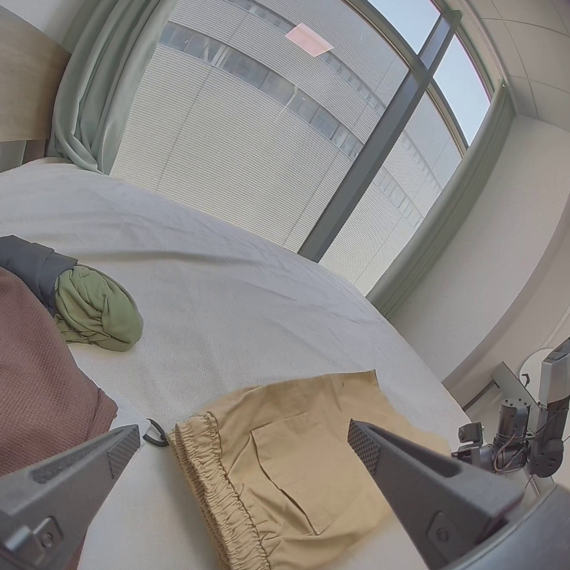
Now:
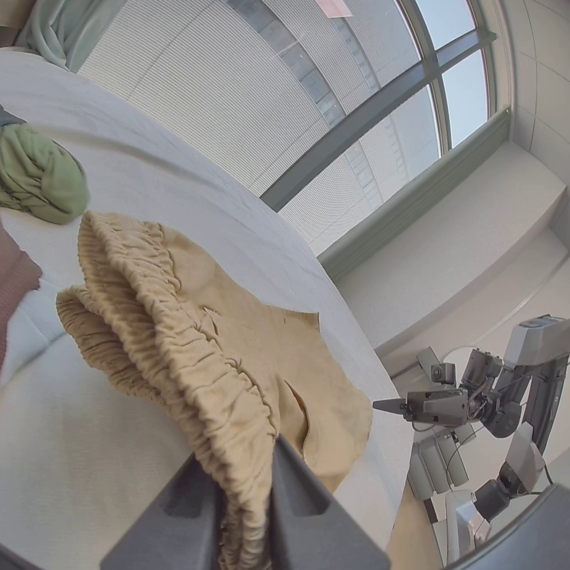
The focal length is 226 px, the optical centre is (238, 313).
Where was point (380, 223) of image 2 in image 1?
[422, 246]
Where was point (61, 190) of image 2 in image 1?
[118, 326]
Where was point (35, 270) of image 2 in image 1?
[112, 406]
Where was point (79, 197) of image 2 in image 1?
[134, 327]
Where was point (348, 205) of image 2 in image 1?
[385, 237]
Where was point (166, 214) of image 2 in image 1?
[209, 313]
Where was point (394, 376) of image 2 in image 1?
[469, 405]
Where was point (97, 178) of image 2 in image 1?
[146, 295]
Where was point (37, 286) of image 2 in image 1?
[115, 415]
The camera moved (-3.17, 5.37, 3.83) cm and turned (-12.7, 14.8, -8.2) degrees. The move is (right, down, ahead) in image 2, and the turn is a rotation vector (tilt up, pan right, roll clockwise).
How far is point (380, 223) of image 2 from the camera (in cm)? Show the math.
Same point in image 1: (422, 246)
Lens distortion: too large to triangulate
Depth by eye ≈ 160.9 cm
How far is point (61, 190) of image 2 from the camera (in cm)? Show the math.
Same point in image 1: (118, 326)
Lens distortion: too large to triangulate
Depth by eye ≈ 15.8 cm
